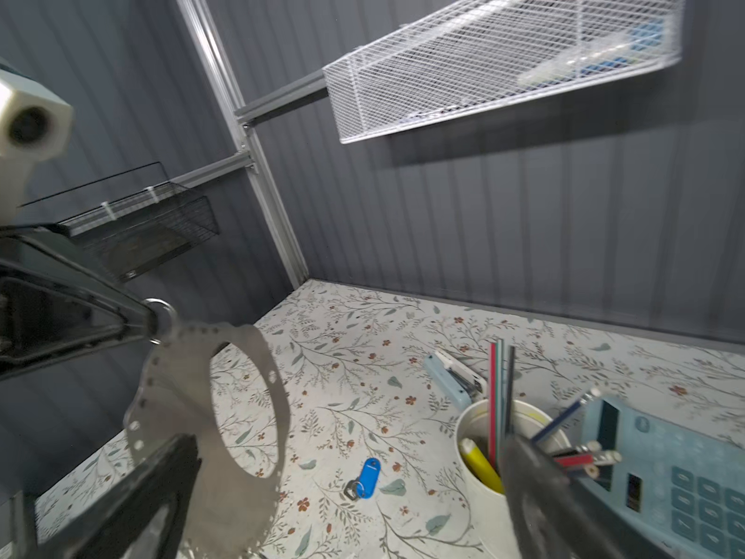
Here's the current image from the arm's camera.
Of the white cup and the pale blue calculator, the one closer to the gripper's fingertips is the white cup.
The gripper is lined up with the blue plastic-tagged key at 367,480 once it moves 3 centimetres to the right and 32 centimetres down.
